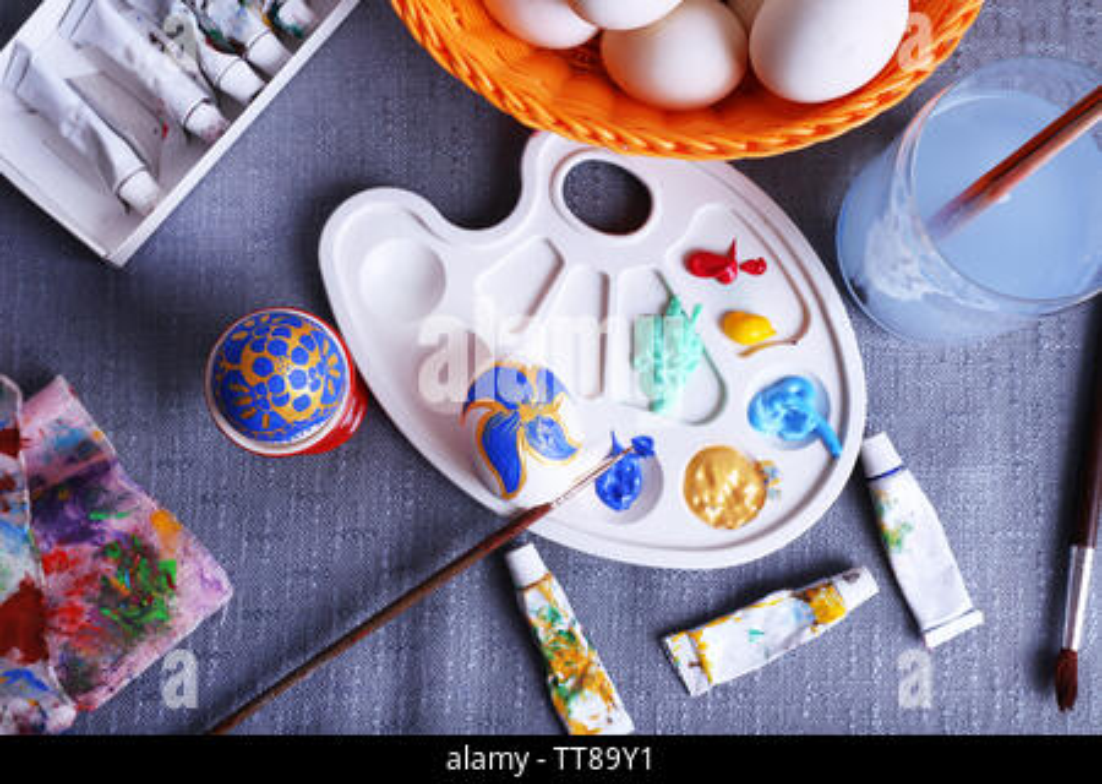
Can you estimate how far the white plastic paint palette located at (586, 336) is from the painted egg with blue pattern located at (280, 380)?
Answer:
0.12 m
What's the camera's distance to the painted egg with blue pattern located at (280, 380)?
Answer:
0.44 m
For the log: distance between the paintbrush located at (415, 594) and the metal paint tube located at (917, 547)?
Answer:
0.19 m
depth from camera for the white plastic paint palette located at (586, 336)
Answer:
0.51 m
